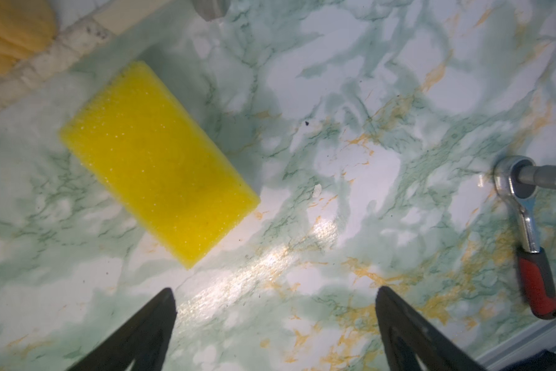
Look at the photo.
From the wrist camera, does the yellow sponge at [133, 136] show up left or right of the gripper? Left, no doubt.
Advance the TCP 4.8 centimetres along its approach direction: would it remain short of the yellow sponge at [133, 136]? Yep.
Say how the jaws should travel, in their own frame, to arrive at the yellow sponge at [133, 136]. Go 8.6 centimetres to the left, 5.2 centimetres up and 6.5 centimetres forward.
